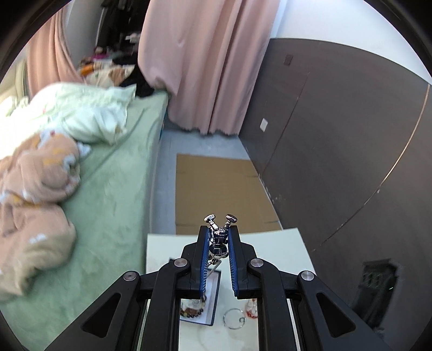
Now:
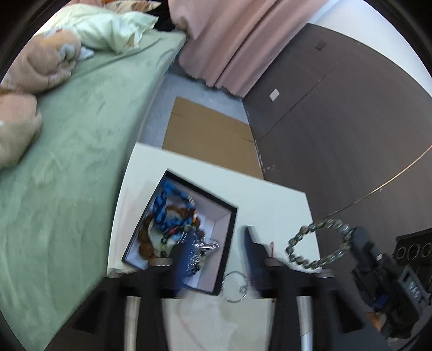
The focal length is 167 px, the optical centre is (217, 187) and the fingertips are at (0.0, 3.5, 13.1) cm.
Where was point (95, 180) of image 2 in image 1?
[128, 266]
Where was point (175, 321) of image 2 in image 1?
[196, 343]
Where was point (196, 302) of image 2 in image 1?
[207, 330]
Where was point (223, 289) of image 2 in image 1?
[225, 321]
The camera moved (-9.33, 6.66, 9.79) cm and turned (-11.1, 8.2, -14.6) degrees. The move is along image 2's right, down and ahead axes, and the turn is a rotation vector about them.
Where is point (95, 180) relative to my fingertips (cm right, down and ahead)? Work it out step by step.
Match in image 1: (128, 266)
Lens distortion: too large to triangulate
Estimated depth ≈ 18.8 cm
Right of the camera ≈ -17.2 cm
Down from the camera ≈ -1.0 cm
From the fingertips = (right, down, depth) − fingertips = (-17.2, -1.0, 18.8) − (0.0, 3.5, 13.1) = (-17.2, -4.5, 5.7) cm
Would the fingertips close on that exact spot? no
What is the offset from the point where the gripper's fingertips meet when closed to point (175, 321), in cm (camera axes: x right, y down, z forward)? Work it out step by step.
Match in image 1: (196, 343)
Lens distortion: too large to triangulate
Estimated depth ≈ 15.2 cm
Right of the camera ≈ -5.2 cm
Down from the camera ≈ 16.6 cm
From the fingertips = (right, down, depth) − fingertips = (-5.2, 16.6, 15.2) − (0.0, 3.5, 13.1) = (-5.2, 13.1, 2.1) cm
Would the fingertips close on that exact spot? no
